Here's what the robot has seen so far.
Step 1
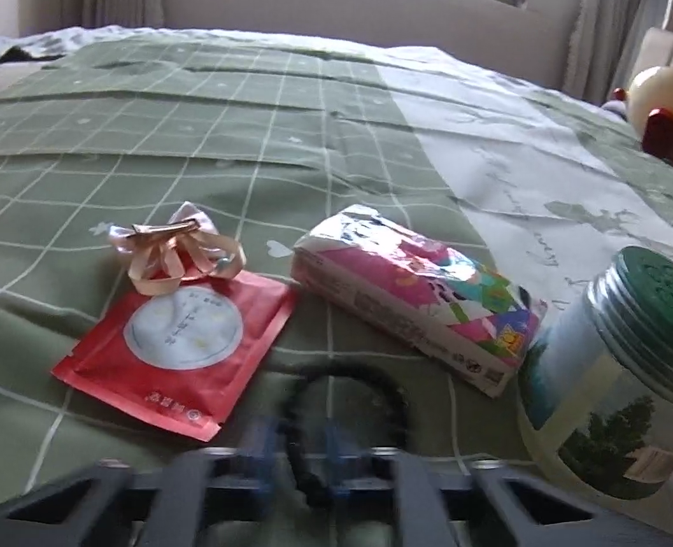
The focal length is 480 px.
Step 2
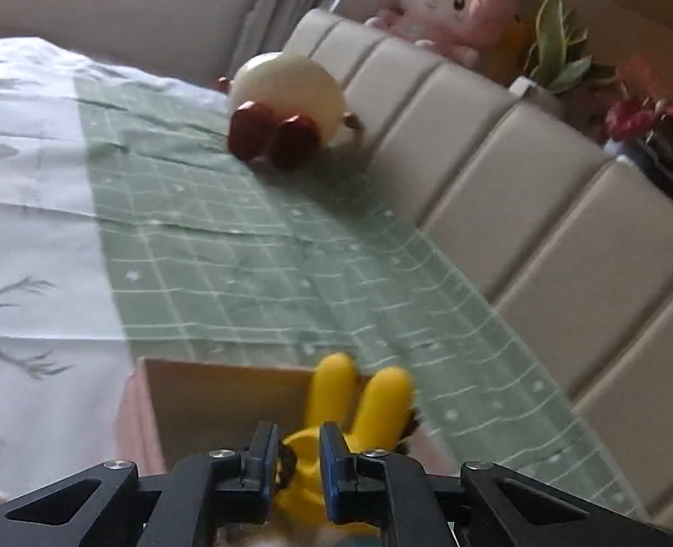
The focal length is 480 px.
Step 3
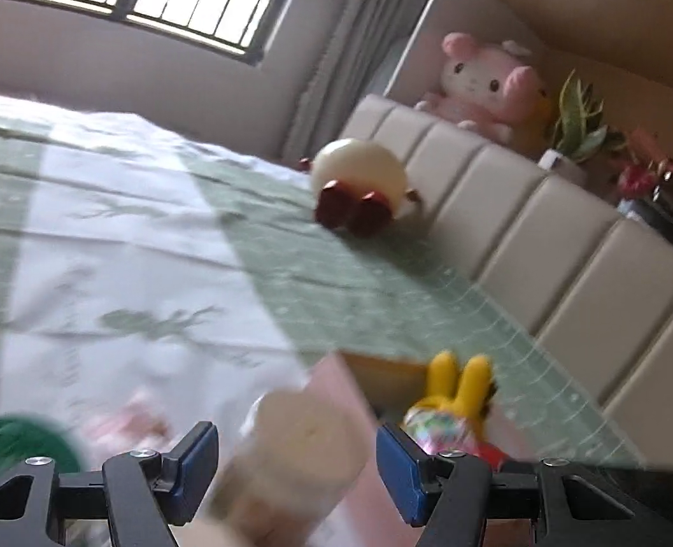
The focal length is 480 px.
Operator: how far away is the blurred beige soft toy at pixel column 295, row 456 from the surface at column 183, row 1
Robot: 2166 mm
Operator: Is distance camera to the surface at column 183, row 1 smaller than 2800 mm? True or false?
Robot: true
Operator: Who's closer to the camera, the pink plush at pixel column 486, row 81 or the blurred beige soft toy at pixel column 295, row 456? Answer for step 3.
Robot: the blurred beige soft toy
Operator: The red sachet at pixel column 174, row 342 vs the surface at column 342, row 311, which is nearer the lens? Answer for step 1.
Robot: the red sachet at pixel column 174, row 342
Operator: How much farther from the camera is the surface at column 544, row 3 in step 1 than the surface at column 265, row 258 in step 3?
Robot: 1058 mm
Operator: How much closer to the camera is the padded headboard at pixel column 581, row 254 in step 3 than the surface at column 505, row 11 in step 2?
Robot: 285 mm
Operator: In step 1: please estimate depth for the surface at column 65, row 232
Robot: 228 mm
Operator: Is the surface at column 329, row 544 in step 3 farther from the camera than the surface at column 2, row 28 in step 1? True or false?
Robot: false
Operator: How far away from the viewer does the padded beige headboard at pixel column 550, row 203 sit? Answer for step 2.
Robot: 621 mm
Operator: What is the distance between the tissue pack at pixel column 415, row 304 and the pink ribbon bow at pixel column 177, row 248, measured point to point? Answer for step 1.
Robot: 111 mm
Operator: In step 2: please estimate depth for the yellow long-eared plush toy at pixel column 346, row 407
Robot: 288 mm
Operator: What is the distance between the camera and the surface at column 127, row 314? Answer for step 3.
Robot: 431 mm
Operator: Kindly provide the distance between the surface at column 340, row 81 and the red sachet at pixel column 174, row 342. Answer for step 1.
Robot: 566 mm
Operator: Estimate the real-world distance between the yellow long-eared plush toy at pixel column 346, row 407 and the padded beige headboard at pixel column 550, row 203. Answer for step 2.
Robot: 482 mm
